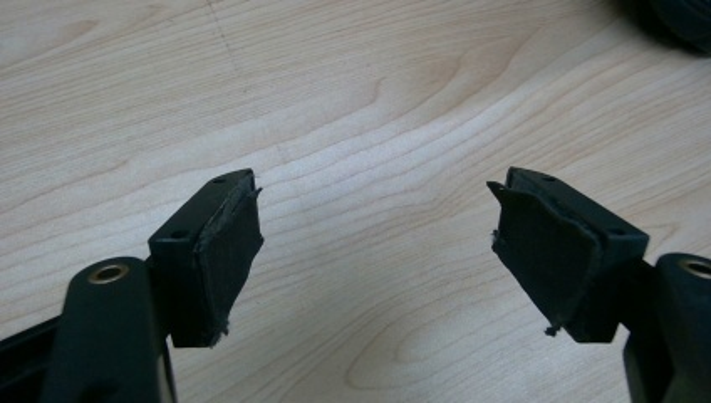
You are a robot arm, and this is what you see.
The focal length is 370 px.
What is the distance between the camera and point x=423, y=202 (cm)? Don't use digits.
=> Seventeen centimetres
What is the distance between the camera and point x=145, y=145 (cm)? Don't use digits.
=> Eighteen centimetres
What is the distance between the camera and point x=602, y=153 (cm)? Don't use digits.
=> Nineteen centimetres
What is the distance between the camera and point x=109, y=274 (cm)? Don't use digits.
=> Seven centimetres
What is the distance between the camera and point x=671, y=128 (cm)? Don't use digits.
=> Twenty centimetres
